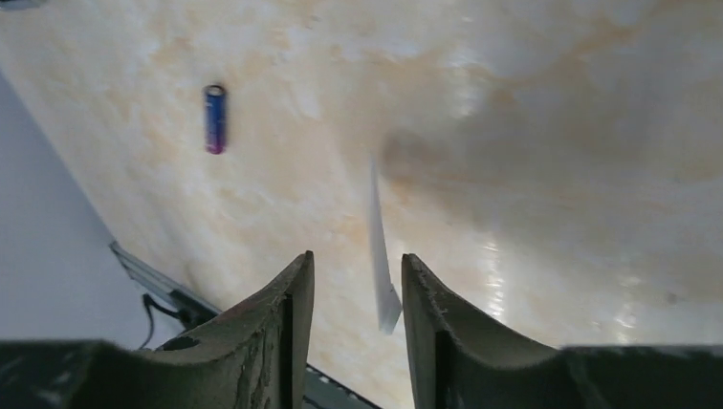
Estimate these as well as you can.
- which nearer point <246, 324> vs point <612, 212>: point <246, 324>
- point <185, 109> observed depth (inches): 10
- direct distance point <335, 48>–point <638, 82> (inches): 4
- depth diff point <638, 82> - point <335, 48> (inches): -2
